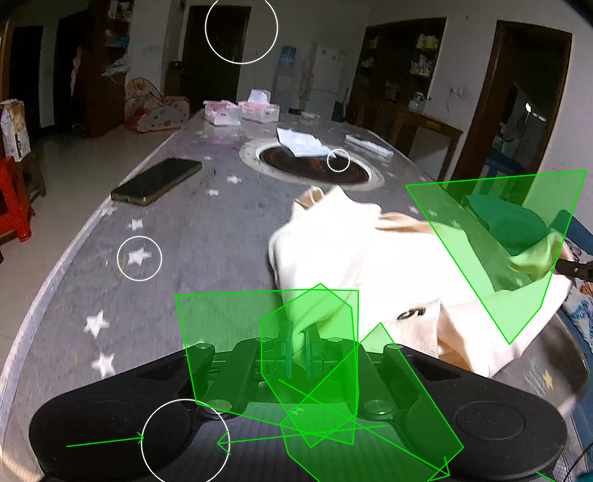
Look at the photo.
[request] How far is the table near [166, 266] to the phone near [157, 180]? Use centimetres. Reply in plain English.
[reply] About 19.3 centimetres apart.
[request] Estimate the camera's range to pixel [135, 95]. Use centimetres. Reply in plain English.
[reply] Roughly 288.1 centimetres.
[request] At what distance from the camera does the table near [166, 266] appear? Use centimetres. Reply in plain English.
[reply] Estimated at 24.6 centimetres.
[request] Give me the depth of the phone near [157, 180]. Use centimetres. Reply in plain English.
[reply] It's 36.4 centimetres away.
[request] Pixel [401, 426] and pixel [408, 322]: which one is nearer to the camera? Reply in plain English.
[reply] It looks like pixel [401, 426] is nearer.
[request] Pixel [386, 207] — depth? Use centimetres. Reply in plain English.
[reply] It's about 44.3 centimetres away.
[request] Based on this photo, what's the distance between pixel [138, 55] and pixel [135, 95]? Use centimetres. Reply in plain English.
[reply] That's roughly 63.9 centimetres.
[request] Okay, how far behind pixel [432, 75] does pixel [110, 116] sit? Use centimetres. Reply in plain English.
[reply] About 37.3 centimetres further away.
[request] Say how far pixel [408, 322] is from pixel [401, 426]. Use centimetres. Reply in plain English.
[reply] The distance is about 13.1 centimetres.
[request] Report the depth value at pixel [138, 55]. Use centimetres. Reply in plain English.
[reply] Close to 257.6 centimetres.
